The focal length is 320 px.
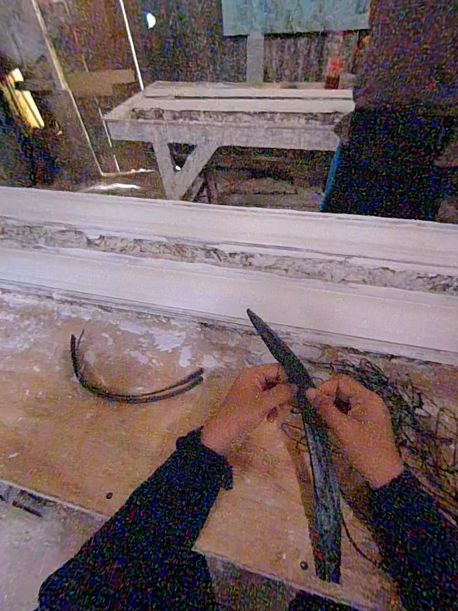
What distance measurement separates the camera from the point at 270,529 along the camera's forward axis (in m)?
0.364

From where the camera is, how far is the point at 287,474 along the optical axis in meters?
0.399

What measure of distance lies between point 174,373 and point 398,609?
36.7 centimetres

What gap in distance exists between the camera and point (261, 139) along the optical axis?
136.1 cm

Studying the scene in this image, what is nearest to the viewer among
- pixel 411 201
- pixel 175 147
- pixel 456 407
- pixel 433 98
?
pixel 456 407

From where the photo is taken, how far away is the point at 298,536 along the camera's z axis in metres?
0.357

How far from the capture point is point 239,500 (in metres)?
0.379

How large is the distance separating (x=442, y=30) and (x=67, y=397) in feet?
3.979

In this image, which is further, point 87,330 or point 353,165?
point 353,165

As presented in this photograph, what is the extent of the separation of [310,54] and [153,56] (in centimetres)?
103.9

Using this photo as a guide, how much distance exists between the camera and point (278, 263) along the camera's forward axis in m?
0.638

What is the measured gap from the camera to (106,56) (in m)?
2.254

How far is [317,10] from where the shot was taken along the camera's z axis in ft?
6.048

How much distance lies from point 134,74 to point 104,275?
236.0 centimetres

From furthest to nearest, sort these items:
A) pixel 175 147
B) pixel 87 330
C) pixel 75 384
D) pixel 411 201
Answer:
pixel 175 147, pixel 411 201, pixel 87 330, pixel 75 384

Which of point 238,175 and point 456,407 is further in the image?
point 238,175

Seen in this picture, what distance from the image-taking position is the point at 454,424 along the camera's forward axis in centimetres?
42.4

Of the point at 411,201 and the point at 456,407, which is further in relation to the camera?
the point at 411,201

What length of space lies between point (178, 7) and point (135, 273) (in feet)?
7.456

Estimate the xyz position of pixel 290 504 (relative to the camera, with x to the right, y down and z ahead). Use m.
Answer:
(0.072, 0.230, 0.375)

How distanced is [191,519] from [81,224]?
24.45 inches

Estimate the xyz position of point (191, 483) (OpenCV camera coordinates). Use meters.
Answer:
(-0.044, 0.208, 0.380)

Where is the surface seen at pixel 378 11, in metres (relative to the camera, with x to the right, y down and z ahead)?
(0.402, -0.787, 0.871)
